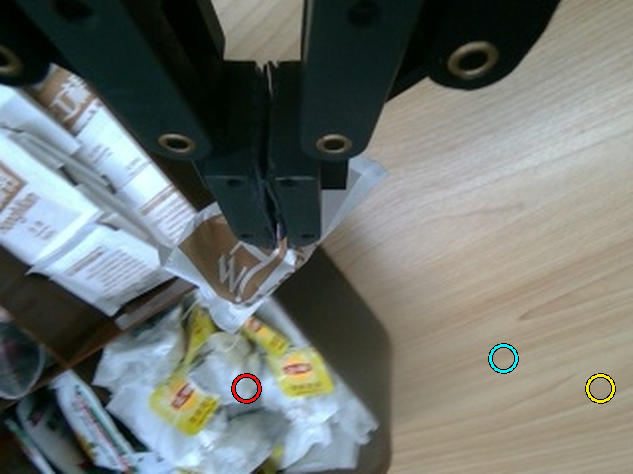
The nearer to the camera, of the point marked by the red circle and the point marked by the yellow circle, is the point marked by the red circle.
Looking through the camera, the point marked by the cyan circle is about twenty-three centimetres away.
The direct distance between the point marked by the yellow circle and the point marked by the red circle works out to nineteen centimetres.
